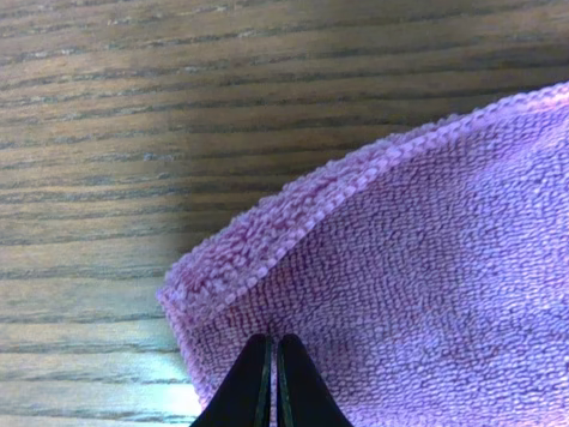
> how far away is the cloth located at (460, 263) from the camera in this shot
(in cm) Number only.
9.0
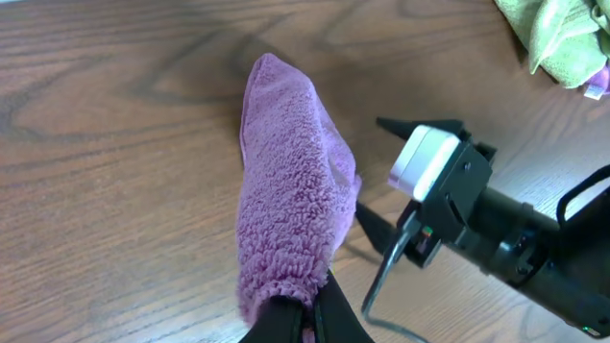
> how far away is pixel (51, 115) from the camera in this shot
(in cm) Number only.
27.2
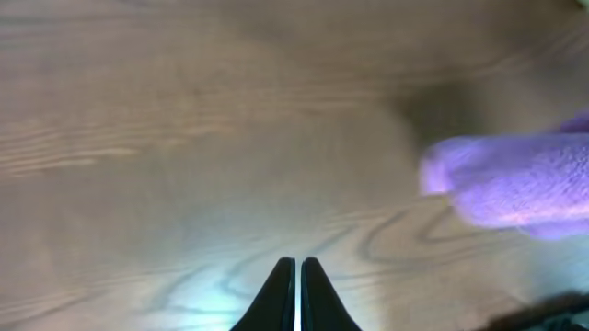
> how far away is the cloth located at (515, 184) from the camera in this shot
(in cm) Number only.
25.7
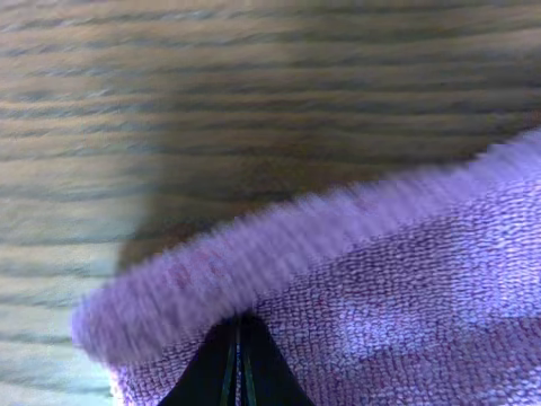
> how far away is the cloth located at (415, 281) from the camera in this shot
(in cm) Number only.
9.1
